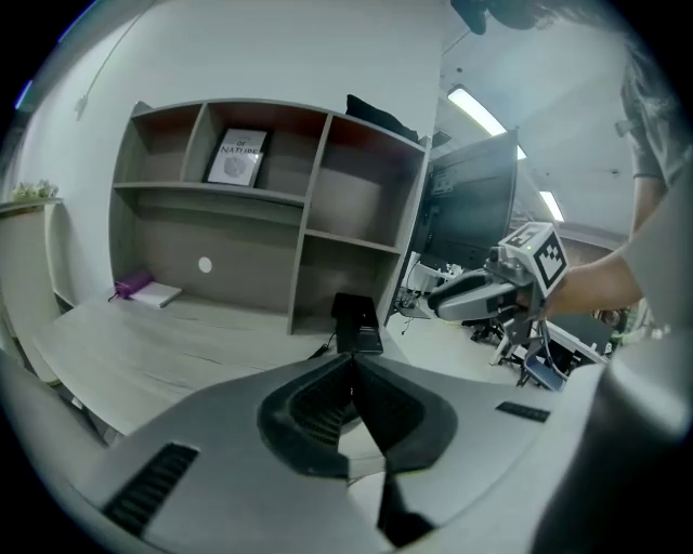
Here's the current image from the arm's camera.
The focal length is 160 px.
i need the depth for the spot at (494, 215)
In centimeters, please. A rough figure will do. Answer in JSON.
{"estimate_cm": 54}
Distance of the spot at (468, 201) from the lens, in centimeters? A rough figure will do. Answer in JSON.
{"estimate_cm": 68}
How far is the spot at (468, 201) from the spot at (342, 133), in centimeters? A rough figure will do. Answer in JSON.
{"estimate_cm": 70}
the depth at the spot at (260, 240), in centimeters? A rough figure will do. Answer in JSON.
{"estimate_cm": 44}
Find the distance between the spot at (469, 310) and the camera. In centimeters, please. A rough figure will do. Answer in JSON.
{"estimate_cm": 15}
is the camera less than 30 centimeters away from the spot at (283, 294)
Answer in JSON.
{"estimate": false}
